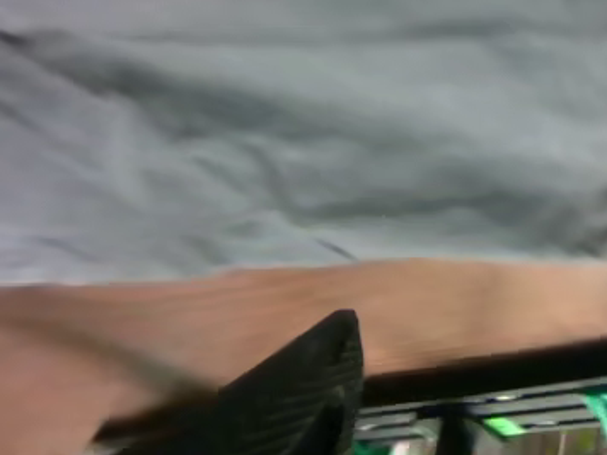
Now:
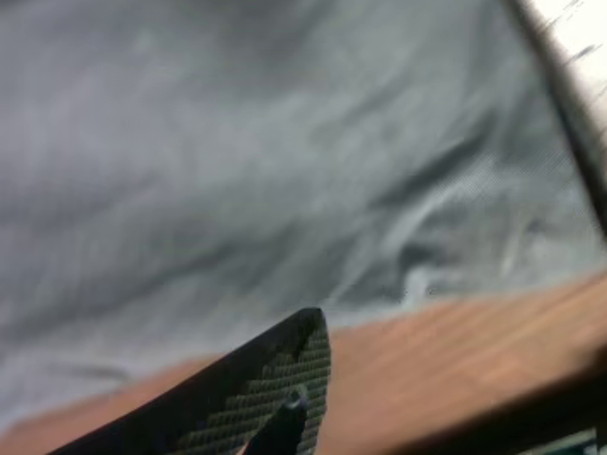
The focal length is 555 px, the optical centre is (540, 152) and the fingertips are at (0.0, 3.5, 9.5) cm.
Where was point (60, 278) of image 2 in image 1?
[369, 185]
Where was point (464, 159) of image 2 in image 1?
out of view
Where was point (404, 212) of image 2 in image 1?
out of view
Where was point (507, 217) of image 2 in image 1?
out of view
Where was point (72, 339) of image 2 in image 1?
[355, 227]
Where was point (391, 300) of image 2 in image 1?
[592, 256]
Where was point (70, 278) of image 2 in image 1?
[376, 187]
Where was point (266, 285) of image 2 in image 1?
[513, 226]
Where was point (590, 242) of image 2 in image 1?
out of view
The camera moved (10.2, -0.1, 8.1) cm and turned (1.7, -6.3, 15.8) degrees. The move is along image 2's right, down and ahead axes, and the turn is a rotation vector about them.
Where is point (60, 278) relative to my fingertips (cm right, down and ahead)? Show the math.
Same point in image 1: (369, 185)
Lens distortion: small
Corrected for the turn = (369, 185) rotated by (-1.7, 6.3, -15.8) degrees = (450, 236)
Parallax in x = 450 − 60 = 390 px
Pixels from centre = 450 − 540 = -90 px
Depth = (focal length × move right − pixels from centre × move ahead) / parallax = (555 × 10.2 − (-90) × 8.1) / 390 = (5661 − (-729)) / 390 = 6390 / 390 = 16.4 cm
Right of the camera ≈ -14.4 cm
Down from the camera ≈ 3.8 cm
Offset = (right, down, depth) − fingertips = (-14.4, 3.8, 16.4) − (0.0, 3.5, 9.5) = (-14.4, 0.3, 6.9) cm
Between the fingers? no
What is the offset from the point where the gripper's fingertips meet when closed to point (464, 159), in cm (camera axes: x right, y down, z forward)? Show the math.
Same point in image 1: out of view, so can't triangulate
Depth ≈ 13.3 cm
Right of the camera = (x − centre x) × depth / focal length = (464 − 540) × 13.3 / 555 = -1.8 cm
Down from the camera = (y − centre y) × depth / focal length = (159 − 152) × 13.3 / 555 = 0.2 cm
Offset = (right, down, depth) − fingertips = (-1.8, 0.2, 13.3) − (0.0, 3.5, 9.5) = (-1.8, -3.3, 3.8) cm
Between the fingers? no
